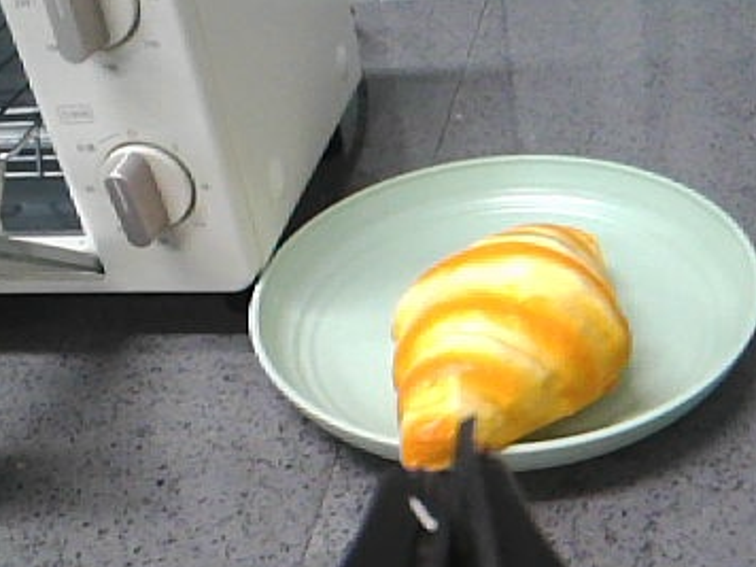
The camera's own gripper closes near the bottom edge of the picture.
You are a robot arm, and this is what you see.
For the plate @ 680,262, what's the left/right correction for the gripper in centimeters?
right: 9.8
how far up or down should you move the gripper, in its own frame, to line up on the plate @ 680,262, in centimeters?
down: 8.0
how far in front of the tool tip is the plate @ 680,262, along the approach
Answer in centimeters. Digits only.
30.3
